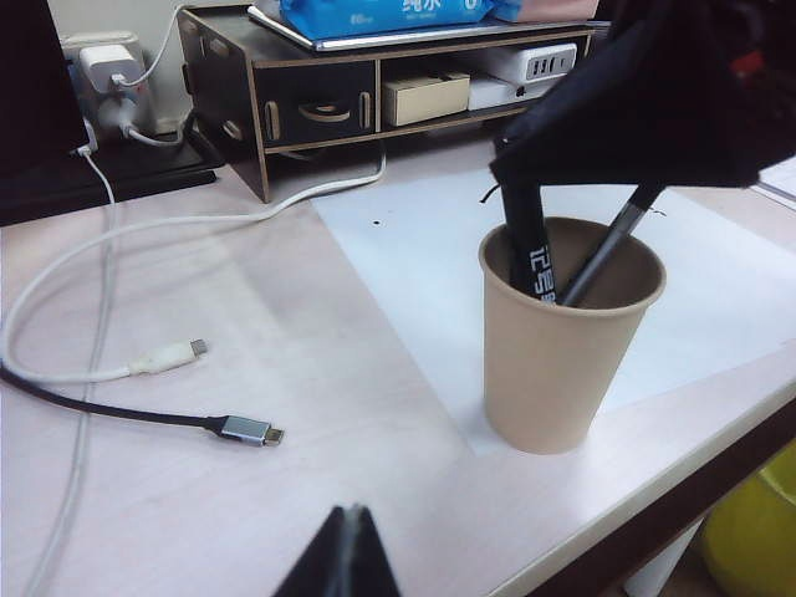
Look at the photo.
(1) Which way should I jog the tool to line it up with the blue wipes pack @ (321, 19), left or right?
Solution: left
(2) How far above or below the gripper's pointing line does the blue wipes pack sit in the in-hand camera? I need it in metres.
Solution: 0.057 up
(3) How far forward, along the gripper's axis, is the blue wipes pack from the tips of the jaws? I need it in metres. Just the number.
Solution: 0.414
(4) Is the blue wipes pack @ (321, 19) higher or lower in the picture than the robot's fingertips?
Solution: higher
